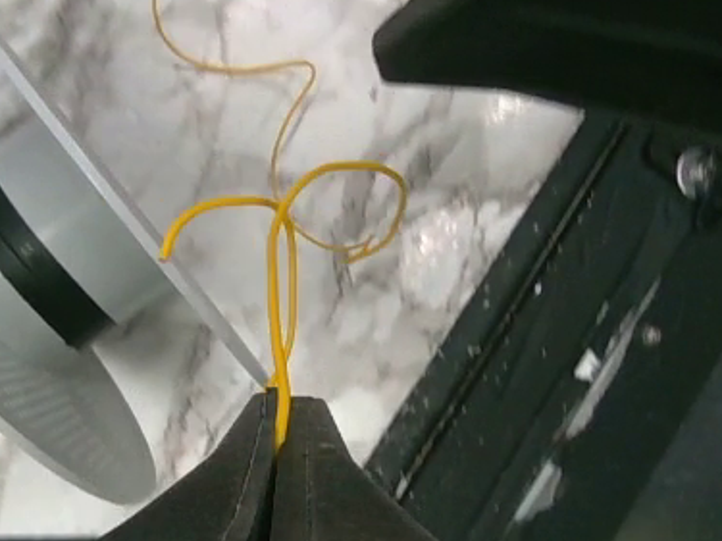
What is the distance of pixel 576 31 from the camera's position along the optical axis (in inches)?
6.05

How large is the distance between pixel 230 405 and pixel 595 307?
21.7 cm

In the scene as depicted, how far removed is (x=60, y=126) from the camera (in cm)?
19.5

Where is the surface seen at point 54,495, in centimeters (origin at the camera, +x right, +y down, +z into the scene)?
(-16.0, 11.8, 38.0)

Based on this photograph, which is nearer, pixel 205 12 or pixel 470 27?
pixel 470 27

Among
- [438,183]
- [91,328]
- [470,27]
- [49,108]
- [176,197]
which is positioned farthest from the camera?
[438,183]

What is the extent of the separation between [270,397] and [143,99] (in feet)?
0.96

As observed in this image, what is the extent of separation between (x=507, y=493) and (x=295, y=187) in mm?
212

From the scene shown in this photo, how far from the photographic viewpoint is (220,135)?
1.308 ft

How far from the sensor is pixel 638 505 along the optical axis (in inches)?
17.63

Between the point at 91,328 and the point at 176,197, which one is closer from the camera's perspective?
the point at 91,328

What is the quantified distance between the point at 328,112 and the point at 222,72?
0.195 ft

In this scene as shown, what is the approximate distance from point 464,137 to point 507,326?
109mm

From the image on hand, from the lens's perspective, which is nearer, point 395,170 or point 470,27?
point 470,27

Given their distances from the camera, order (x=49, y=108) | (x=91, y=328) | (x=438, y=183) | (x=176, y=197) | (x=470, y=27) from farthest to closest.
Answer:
(x=438, y=183) > (x=176, y=197) > (x=91, y=328) > (x=49, y=108) > (x=470, y=27)

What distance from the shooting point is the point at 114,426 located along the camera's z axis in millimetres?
307

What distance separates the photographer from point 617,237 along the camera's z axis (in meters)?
0.45

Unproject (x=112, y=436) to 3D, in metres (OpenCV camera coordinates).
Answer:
(-0.099, 0.066, 0.291)

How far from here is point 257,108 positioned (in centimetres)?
40.3

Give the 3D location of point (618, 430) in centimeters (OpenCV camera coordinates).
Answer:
(15.1, 9.4, 44.5)

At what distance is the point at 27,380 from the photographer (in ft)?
0.81

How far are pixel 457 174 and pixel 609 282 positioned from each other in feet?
0.36

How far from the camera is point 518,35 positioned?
0.16 meters
